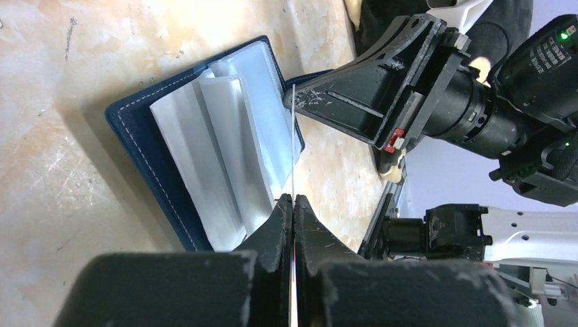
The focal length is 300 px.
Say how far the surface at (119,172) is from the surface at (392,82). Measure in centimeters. 19.4 cm
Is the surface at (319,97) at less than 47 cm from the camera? yes
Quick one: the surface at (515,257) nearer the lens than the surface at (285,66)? no
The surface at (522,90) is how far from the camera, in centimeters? 21.7 cm
